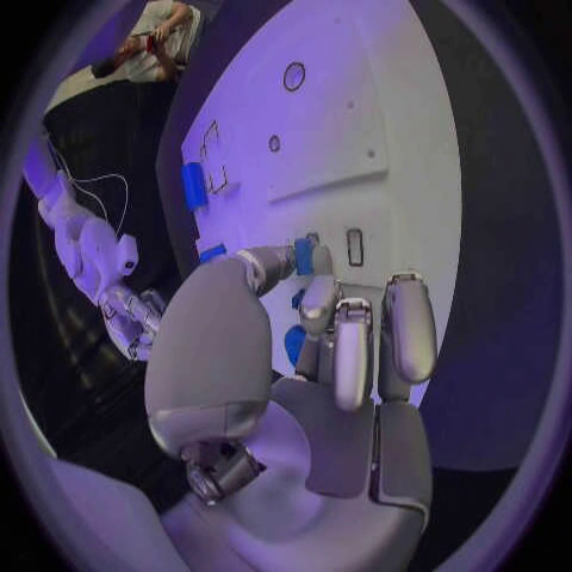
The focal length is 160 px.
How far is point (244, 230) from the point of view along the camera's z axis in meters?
0.204

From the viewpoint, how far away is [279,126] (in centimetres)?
11.9

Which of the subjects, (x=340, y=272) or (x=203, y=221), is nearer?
(x=340, y=272)

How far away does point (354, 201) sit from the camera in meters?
0.109

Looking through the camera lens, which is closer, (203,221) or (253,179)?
(253,179)

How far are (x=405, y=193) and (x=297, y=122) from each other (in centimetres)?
9.4

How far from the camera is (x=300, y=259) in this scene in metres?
0.137

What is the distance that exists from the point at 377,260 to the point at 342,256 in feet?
0.092

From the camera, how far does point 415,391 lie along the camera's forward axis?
0.398ft

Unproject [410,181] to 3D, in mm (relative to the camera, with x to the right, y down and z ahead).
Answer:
(80, -53, 80)

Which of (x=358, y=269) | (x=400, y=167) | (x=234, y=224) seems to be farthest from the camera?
(x=234, y=224)

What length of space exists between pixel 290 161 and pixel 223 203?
134mm

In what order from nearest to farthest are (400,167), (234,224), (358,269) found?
(400,167) → (358,269) → (234,224)

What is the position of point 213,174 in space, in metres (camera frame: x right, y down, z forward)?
(-0.097, -0.115, 0.183)

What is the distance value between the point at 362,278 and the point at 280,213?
0.092 metres

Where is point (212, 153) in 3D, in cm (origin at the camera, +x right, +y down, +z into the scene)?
(-9.8, -13.7, 17.4)

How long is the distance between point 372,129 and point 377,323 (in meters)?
0.120

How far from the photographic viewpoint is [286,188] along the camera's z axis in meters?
0.138

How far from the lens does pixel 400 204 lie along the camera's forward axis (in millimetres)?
89

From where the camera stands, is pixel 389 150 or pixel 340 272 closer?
pixel 389 150

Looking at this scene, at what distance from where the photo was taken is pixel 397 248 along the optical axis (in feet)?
0.328

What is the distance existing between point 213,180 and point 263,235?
9.5cm

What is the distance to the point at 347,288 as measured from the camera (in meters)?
0.135
